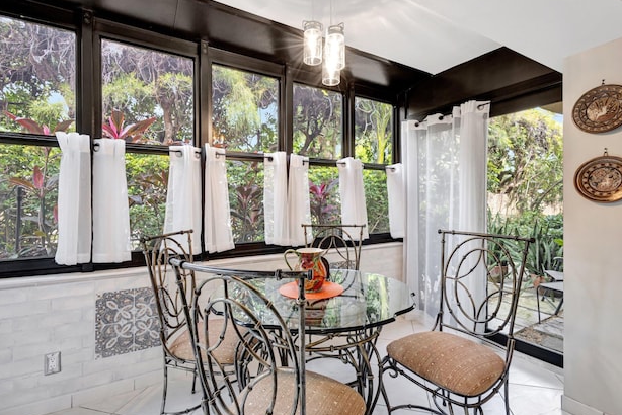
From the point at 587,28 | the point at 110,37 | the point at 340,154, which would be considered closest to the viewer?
the point at 587,28

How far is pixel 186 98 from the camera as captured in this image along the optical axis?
243cm

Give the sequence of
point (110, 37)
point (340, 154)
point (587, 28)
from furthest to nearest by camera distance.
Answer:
point (340, 154), point (110, 37), point (587, 28)

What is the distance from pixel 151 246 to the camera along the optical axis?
2297 mm

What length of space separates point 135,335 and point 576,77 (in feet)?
10.1

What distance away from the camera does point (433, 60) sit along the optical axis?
2847 mm

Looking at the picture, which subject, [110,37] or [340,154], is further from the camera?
[340,154]

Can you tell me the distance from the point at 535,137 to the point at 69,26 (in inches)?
133

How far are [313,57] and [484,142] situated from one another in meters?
1.76

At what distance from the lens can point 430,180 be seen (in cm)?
314

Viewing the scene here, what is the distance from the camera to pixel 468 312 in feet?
9.16

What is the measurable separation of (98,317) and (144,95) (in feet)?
4.93

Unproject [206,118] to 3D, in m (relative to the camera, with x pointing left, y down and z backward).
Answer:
(0.79, -0.67, -2.44)

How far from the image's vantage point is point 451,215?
2.89m

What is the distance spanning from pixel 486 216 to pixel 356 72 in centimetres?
173

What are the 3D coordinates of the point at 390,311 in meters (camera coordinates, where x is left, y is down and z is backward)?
(-0.35, 0.46, -1.43)

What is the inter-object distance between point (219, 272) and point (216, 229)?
1521mm

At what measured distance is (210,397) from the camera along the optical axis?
1.07 meters

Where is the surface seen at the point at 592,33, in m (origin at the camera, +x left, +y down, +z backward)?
(-1.44, -0.89, -1.69)

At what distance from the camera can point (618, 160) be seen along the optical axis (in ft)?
5.56

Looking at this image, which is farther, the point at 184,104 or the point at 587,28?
the point at 184,104

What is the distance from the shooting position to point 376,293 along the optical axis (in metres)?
1.71
